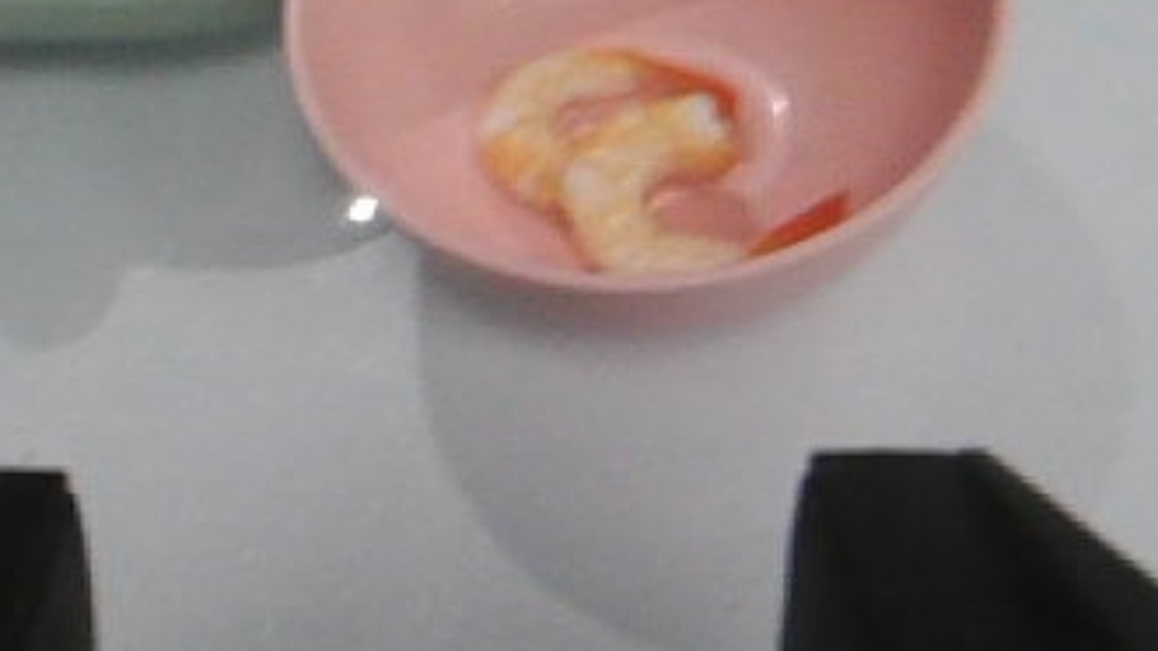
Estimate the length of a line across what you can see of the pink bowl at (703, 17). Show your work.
True span ~ 13.1 cm
Edge pixels: (285, 17), (1002, 17)
Span in the image = 1002 - 285 = 717 px
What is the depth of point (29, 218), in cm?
38.5
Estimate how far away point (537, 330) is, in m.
0.346
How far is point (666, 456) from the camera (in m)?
0.326
